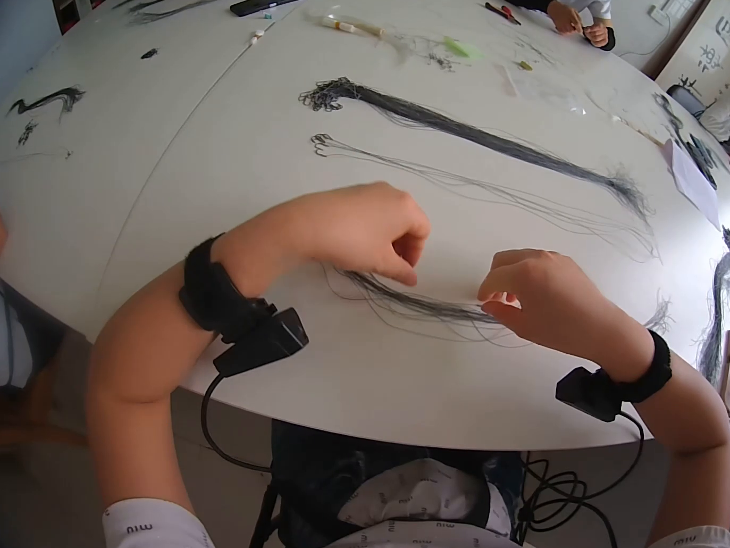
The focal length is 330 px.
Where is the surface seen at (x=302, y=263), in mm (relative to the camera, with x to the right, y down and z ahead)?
(-36, -6, 187)

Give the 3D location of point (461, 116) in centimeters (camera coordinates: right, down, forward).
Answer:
(12.5, -21.2, 38.6)

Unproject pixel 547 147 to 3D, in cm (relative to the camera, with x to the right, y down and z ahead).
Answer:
(25.4, -18.2, 38.3)

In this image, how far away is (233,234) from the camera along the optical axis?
18.8cm

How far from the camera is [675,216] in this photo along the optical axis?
0.38m

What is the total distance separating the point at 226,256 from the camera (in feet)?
0.60

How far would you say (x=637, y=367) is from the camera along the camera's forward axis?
171 mm

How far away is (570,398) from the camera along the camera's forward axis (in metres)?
0.22

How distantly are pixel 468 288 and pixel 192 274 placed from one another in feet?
0.77

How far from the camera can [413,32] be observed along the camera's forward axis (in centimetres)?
46.9

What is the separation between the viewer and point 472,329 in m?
0.28

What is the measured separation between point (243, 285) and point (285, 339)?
0.05m

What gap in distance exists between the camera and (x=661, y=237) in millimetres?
359

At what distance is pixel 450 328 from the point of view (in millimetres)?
279
